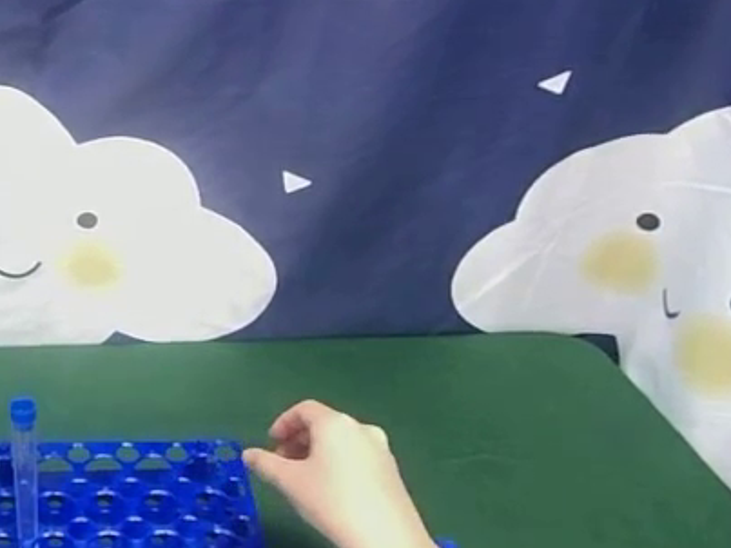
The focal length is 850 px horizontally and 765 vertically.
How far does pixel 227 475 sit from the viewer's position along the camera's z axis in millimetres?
620

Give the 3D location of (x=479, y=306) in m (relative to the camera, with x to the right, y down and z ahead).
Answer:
(0.100, 0.034, 0.882)

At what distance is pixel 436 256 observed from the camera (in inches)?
33.05

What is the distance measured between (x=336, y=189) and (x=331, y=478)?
334 millimetres

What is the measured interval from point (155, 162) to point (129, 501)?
0.30m

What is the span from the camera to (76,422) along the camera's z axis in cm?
66.8

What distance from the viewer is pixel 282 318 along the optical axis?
0.83 m

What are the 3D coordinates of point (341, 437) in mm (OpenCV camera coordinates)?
(-14, 105, 519)

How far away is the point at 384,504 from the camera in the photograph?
1.617 ft

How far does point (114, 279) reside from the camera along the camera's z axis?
29.33 inches

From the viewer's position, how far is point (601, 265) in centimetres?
89.1

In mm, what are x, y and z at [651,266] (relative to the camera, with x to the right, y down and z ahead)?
(238, -8, 879)

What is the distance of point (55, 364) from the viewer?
0.75 meters

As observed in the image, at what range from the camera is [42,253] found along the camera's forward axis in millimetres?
708
